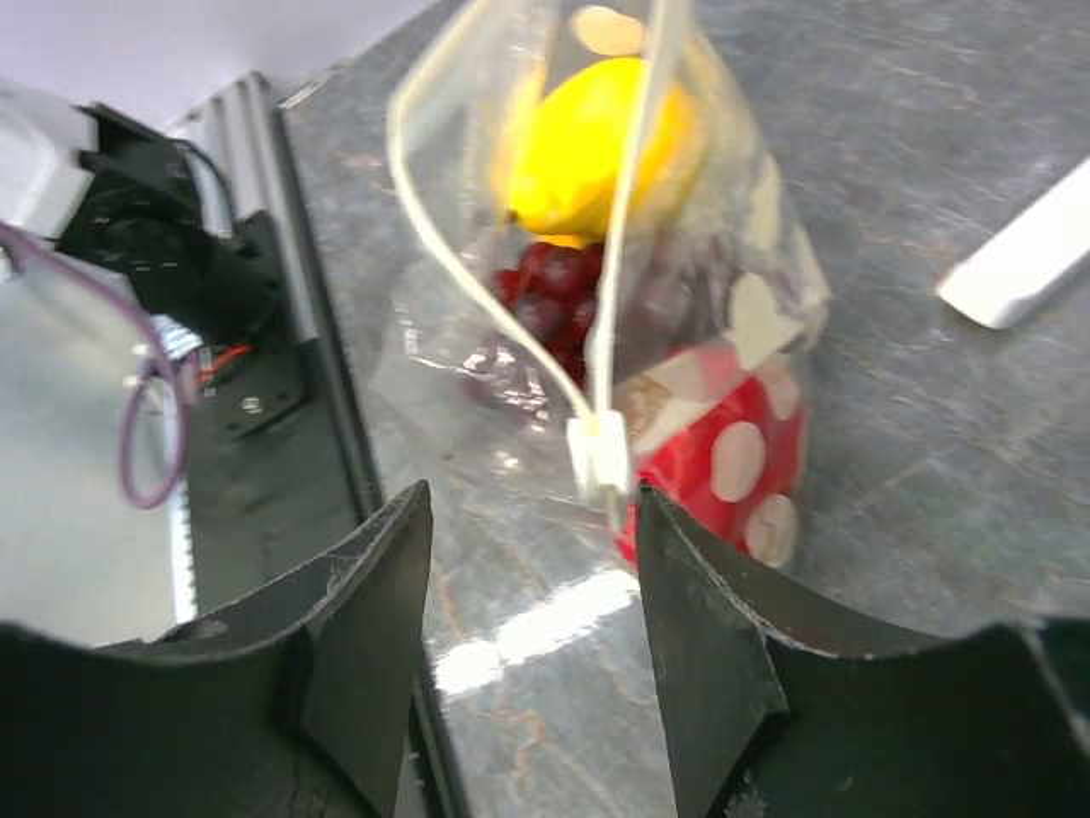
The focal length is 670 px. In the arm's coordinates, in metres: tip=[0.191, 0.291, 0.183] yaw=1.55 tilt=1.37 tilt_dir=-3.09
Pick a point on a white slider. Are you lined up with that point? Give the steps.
White slider: pixel (1043, 247)
Going straight down, the gripper lands at: (673, 630)
Offset right in the picture ≈ 0.176 m
Offset up in the picture ≈ 0.138 m
Picture right, in the arm's axes = (cos(yaw), sin(yaw)) = (cos(1.55), sin(1.55)) = (0.021, 1.000)
Picture up, in the arm's axes = (-sin(yaw), cos(yaw)) = (-1.000, 0.021)
Move = offset right · picture right + offset up · picture up = 0.176 · (0.021, 1.000) + 0.138 · (-1.000, 0.021) = (-0.134, 0.179) m
Goal = tip + move = (0.191, 0.291) + (-0.134, 0.179) = (0.057, 0.470) m
Length of the move = √((-0.134)² + 0.179²) = 0.224 m
Lined up (within 0.02 m)? 0.224 ≥ 0.02, so no
